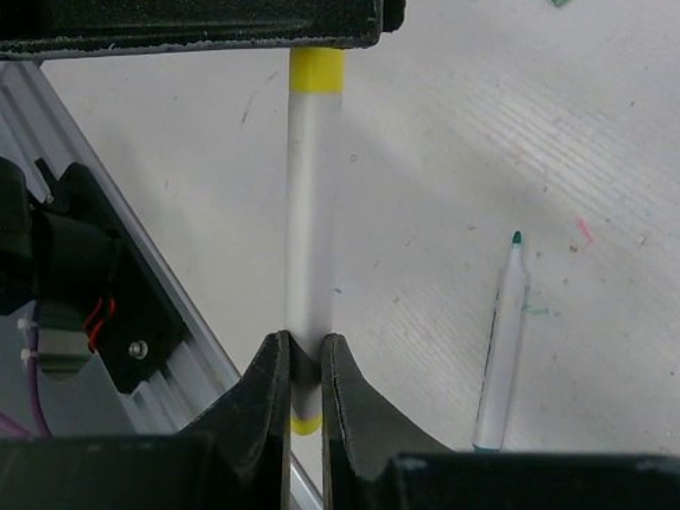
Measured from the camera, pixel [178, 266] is 39.0 cm away.
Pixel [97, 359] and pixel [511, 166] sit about 32.6 cm from each other.
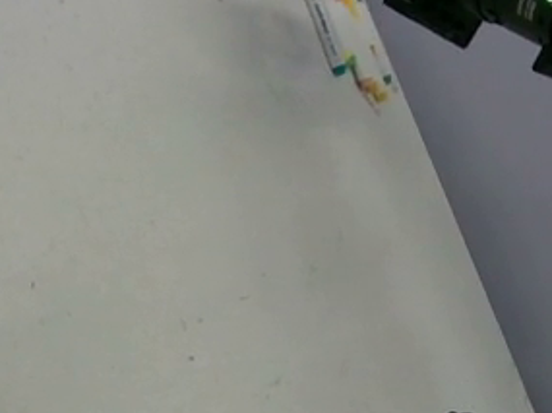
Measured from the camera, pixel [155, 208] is 46.6 cm away.
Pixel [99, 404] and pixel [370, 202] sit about 37.8 cm from each other.
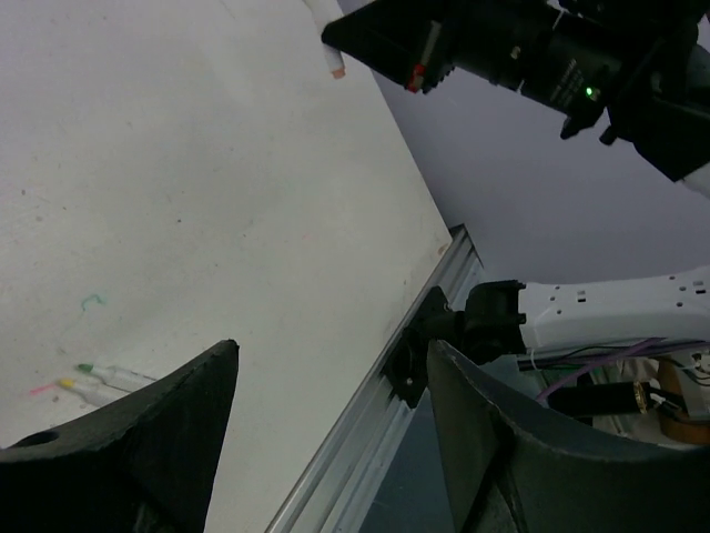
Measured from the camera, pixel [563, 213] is 72.0 cm away.
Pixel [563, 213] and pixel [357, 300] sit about 41.6 cm from each other.
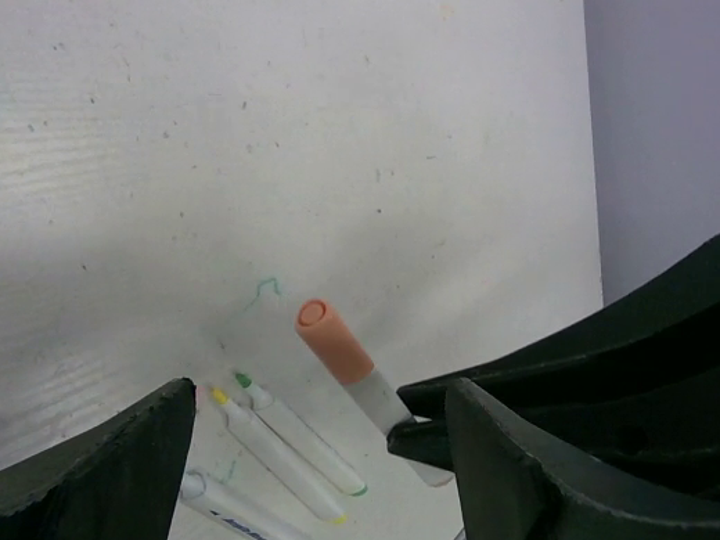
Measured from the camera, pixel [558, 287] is 56.9 cm away.
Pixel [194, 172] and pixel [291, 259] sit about 6.4 cm from each other.
